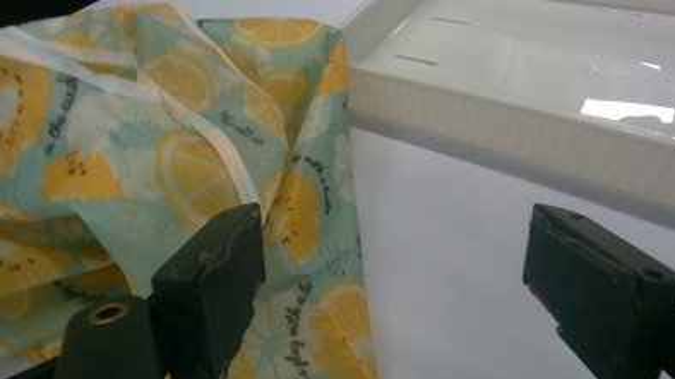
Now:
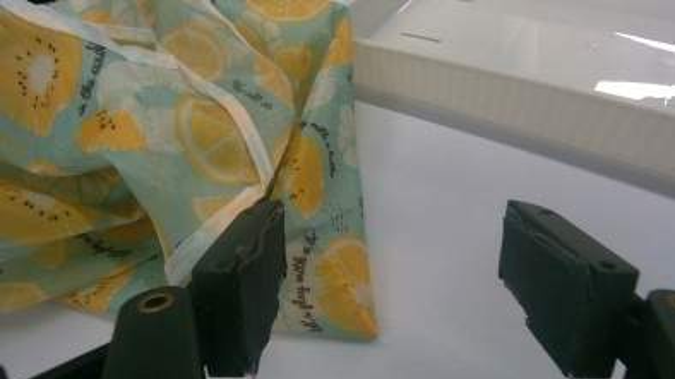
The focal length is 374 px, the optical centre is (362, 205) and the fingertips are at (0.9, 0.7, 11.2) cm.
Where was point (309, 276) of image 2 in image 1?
[304, 330]
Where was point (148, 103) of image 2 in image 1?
[125, 144]
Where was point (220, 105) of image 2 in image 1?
[206, 141]
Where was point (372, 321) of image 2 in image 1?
[374, 378]
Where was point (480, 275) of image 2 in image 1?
[494, 312]
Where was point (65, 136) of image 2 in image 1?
[30, 179]
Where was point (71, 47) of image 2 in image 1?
[39, 79]
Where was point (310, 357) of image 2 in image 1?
out of view
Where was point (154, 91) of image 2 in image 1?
[133, 129]
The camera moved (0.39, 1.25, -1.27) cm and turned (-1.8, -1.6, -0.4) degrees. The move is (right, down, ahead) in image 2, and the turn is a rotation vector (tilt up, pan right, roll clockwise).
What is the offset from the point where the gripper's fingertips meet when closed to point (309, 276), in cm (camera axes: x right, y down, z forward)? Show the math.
Same point in image 1: (304, 330)
Lens distortion: small
With the camera's turn undone = (304, 330) rotated by (1.8, 1.6, 0.4) degrees = (314, 316)
Disparity in y = 316 - 276 = 40 px
Pixels from centre = 316 - 205 = 111 px
Depth = (focal length * move down - pixels from centre * move ahead) / disparity = (374 * 1.25 - 111 * (-1.27)) / 40 = (467.5 - (-140.97)) / 40 = 608.47 / 40 = 15.2 cm
Right of the camera = (x - centre x) * depth / focal length = (309 - 362) * 15.2 / 374 = -2.2 cm
Down from the camera = (y - centre y) * depth / focal length = (276 - 205) * 15.2 / 374 = 2.9 cm
From the fingertips = (right, down, depth) - fingertips = (-2.2, 2.9, 15.2) - (0.9, 0.7, 11.2) = (-3.1, 2.2, 4.0) cm
Between the fingers? no
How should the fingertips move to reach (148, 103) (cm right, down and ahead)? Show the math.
Same point in image 1: (125, 144)
Lens distortion: small
With the camera's turn undone = (125, 144) rotated by (1.8, 1.6, 0.4) degrees = (139, 131)
Disparity in y = 131 - 103 = 28 px
Pixels from centre = 131 - 205 = -74 px
Depth = (focal length * move down - pixels from centre * move ahead) / disparity = (374 * 1.25 - (-74) * (-1.27)) / 28 = (467.5 - 93.98) / 28 = 373.52 / 28 = 13.3 cm
Right of the camera = (x - centre x) * depth / focal length = (148 - 362) * 13.3 / 374 = -7.6 cm
Down from the camera = (y - centre y) * depth / focal length = (103 - 205) * 13.3 / 374 = -3.6 cm
From the fingertips = (right, down, depth) - fingertips = (-7.6, -3.6, 13.3) - (0.9, 0.7, 11.2) = (-8.5, -4.3, 2.1) cm
Between the fingers? no
